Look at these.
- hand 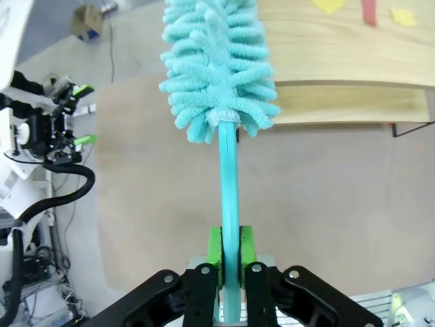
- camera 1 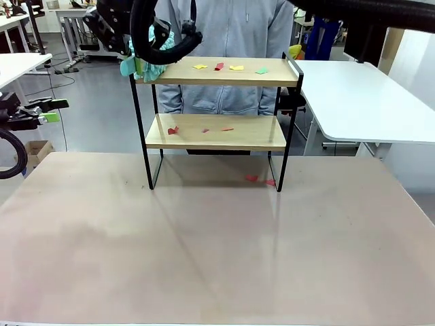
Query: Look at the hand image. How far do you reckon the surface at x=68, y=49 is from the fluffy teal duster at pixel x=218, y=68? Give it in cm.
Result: Straight line: 245.4 centimetres.
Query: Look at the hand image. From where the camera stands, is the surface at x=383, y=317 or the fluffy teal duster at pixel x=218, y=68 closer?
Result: Pretty sure it's the fluffy teal duster at pixel x=218, y=68.
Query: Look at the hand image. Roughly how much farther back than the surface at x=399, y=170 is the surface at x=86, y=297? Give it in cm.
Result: By about 118.6 centimetres.
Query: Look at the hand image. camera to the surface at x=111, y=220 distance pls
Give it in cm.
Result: It's roughly 62.4 centimetres from the lens.
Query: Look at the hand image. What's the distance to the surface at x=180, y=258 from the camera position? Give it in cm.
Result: I'd estimate 58.1 centimetres.
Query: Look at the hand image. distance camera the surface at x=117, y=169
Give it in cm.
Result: 62.1 centimetres.
